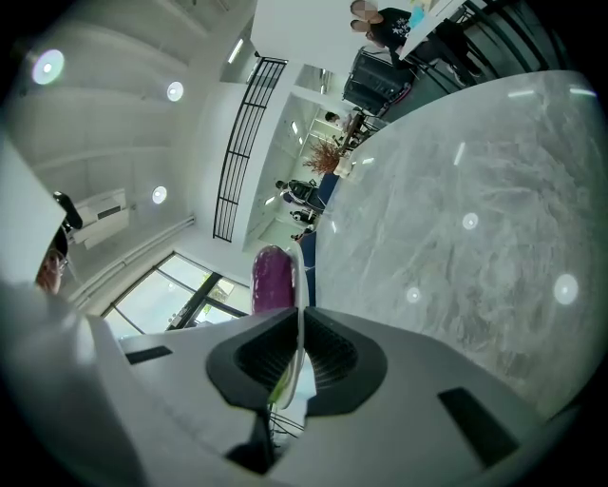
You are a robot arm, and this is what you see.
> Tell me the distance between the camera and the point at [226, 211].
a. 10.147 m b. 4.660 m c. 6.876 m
b
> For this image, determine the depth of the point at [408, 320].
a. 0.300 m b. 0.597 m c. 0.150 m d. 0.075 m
c
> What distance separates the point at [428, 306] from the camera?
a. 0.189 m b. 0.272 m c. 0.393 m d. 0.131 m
d
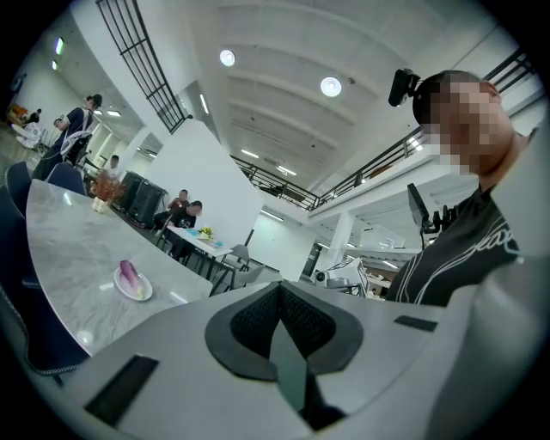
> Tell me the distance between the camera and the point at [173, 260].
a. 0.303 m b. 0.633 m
b
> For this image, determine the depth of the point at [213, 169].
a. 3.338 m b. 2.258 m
a
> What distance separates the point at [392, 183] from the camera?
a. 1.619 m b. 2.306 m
a
